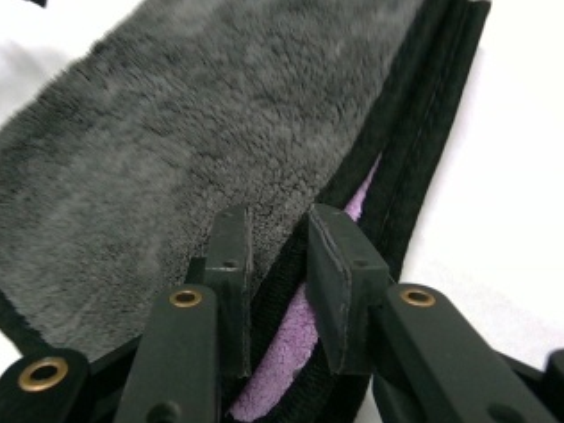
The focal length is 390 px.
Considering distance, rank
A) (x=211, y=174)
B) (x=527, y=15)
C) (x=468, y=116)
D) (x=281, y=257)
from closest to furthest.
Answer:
(x=281, y=257) < (x=211, y=174) < (x=468, y=116) < (x=527, y=15)

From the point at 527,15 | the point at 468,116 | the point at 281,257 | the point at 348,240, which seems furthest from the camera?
the point at 527,15

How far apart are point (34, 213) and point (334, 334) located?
0.111 m

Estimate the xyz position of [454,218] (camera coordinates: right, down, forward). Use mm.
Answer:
(57, 2, 135)

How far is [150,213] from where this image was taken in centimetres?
12.2

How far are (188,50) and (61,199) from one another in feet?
0.275

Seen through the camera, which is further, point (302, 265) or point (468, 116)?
point (468, 116)

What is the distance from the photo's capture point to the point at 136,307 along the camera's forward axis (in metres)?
0.102

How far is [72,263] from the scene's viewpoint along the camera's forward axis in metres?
0.113

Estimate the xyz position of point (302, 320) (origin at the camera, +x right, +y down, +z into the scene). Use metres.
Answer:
(0.005, 0.027, 0.098)

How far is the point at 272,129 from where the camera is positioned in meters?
0.136

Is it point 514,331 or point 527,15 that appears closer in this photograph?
point 514,331

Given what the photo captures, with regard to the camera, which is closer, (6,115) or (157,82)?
(157,82)

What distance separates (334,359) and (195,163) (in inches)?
3.18

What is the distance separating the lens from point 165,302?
6.5cm

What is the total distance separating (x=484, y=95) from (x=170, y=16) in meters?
0.141

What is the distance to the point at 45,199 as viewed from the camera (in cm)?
13.2

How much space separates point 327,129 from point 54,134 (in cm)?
11.1

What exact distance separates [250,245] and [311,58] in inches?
3.76

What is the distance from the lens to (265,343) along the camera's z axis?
94 mm

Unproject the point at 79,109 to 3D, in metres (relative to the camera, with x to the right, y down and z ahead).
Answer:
(-0.086, -0.043, 0.157)

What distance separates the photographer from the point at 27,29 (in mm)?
236

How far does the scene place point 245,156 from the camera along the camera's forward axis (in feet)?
0.429
